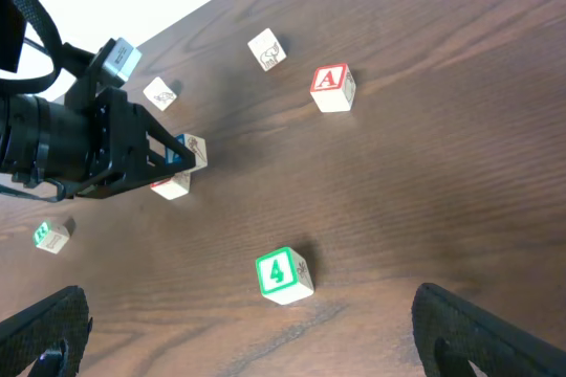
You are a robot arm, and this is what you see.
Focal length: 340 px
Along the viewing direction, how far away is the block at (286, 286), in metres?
That's 0.236 metres.
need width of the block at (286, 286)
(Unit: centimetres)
3.7 centimetres, roughly.
